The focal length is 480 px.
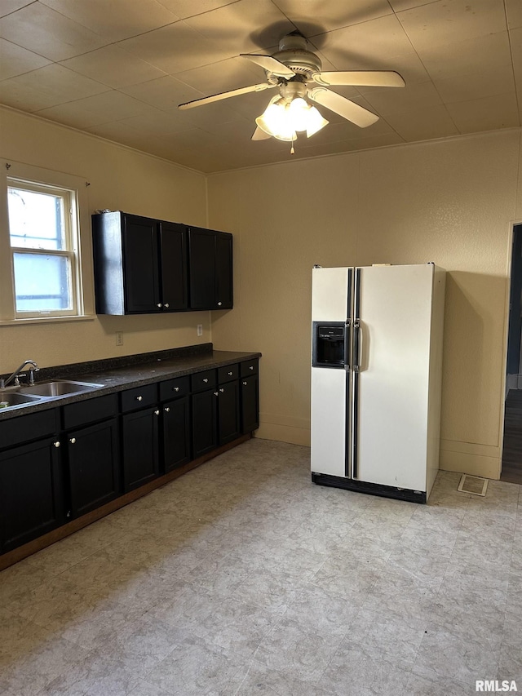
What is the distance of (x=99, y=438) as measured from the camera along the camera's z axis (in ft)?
10.3

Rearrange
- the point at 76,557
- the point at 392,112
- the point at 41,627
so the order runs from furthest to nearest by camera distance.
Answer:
1. the point at 392,112
2. the point at 76,557
3. the point at 41,627

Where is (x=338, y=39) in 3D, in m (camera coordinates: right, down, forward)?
(0.37, -1.50, 2.35)

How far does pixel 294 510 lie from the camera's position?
11.2 ft

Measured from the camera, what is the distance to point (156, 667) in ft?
6.52

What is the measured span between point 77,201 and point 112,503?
223cm

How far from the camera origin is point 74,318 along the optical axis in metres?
3.66

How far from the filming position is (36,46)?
240 centimetres

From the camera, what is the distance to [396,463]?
3.53m

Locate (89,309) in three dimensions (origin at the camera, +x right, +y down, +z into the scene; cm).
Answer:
(-135, -30, 379)

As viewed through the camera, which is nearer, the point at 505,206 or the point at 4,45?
the point at 4,45

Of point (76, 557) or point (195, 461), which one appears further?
point (195, 461)

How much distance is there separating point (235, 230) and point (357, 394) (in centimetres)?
229

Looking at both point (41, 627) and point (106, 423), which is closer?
point (41, 627)

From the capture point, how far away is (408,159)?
405 centimetres

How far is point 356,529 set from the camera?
3135 millimetres

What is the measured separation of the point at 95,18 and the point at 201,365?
8.32 feet

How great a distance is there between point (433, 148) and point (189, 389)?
279 centimetres

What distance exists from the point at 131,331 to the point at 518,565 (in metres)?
3.27

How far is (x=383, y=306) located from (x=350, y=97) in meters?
1.39

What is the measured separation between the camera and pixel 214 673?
1953 mm

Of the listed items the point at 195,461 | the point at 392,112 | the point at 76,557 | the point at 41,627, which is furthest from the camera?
the point at 195,461

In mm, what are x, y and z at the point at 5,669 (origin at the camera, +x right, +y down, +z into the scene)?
(-1046, 1314, 1979)
